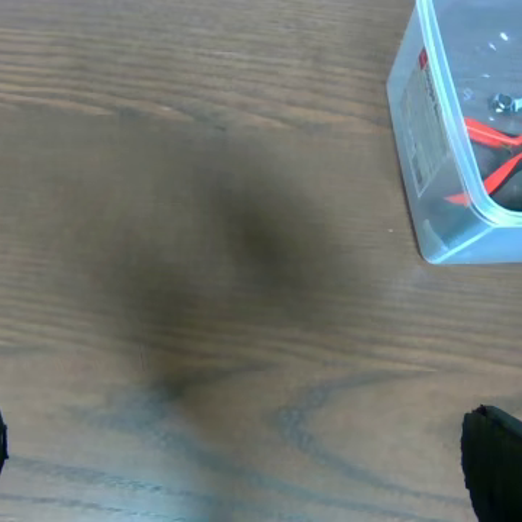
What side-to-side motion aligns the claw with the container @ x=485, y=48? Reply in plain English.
For the fingers to line up with the container, the hand should shift 214 mm to the right.
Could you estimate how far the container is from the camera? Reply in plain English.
Measured from the camera, the container is 399 mm away.
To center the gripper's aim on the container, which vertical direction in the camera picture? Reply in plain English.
In this camera frame, the fingers aim at the container once they move up.
